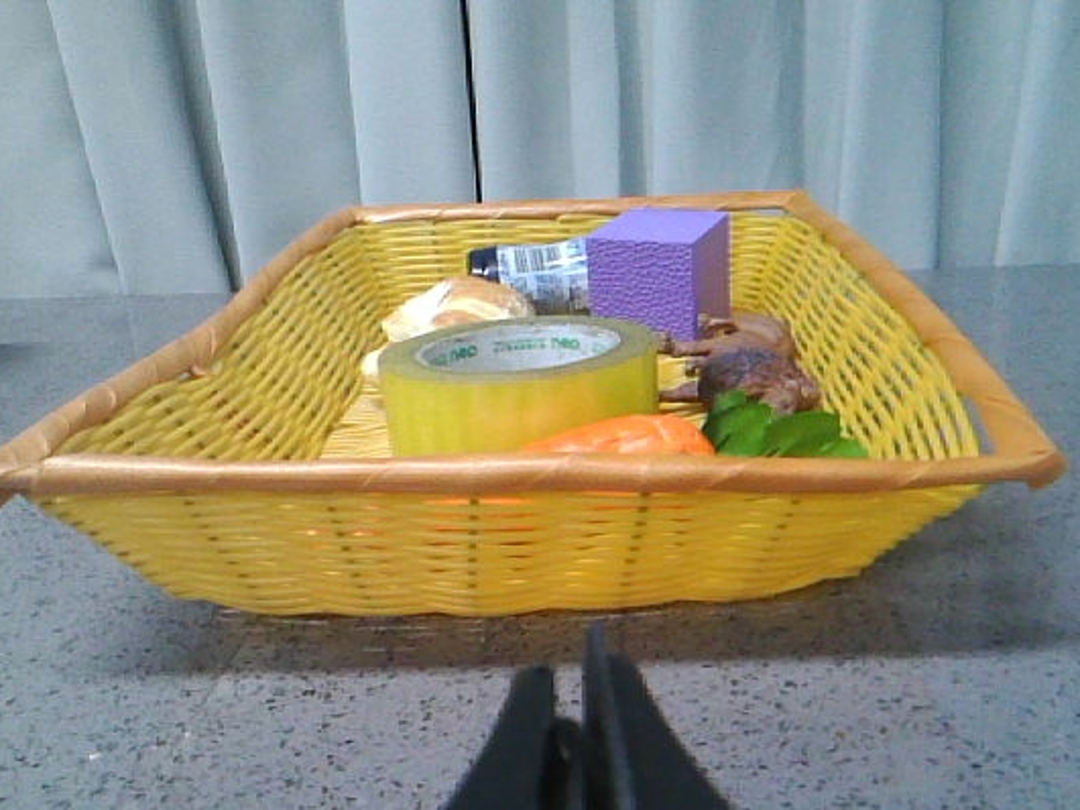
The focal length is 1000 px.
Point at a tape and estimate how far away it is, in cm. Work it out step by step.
Pixel: (515, 379)
Edge pixels: (384, 405), (655, 361)
Apparent size = √((655 − 384)² + (405 − 361)²) = 275 px
Actual size ≈ 10.2 cm
Distance = focal length × actual size / apparent size = 1000 × 10.2 / 275 = 37.1 cm
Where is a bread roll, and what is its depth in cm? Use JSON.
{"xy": [454, 306], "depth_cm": 48.1}
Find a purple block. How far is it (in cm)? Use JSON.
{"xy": [660, 269], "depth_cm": 51.2}
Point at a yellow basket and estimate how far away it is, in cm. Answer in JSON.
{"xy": [523, 536], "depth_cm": 27.9}
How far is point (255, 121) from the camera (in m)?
0.72
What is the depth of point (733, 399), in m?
0.36
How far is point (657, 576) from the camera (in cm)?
29.6
